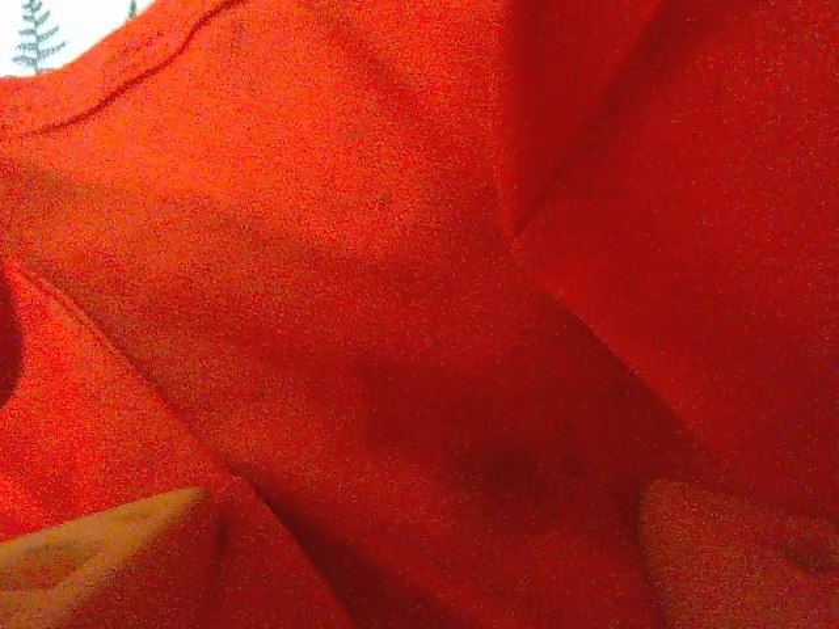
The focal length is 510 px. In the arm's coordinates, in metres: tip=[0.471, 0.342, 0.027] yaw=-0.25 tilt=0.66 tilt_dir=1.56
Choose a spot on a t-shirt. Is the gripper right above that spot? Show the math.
T-shirt: pixel (426, 281)
Going straight down, the gripper lands at: (431, 507)
Gap right in the image ≈ 0.000 m
Gap up in the image ≈ 0.043 m
Image right, in the arm's axes = (cos(yaw), sin(yaw)) = (cos(-0.25), sin(-0.25)) = (0.969, -0.247)
Image up, in the arm's axes = (-sin(yaw), cos(yaw)) = (0.247, 0.969)
Move = gap right * image right + gap up * image up = 0.000 * (0.969, -0.247) + 0.043 * (0.247, 0.969) = (0.011, 0.042) m
Goal = tip + move = (0.471, 0.342) + (0.011, 0.042) = (0.482, 0.384) m
Distance to move = sqrt(0.011^2 + 0.042^2) = 0.043 m
Lined up (within 0.02 m)? 0.043 >= 0.02, so no
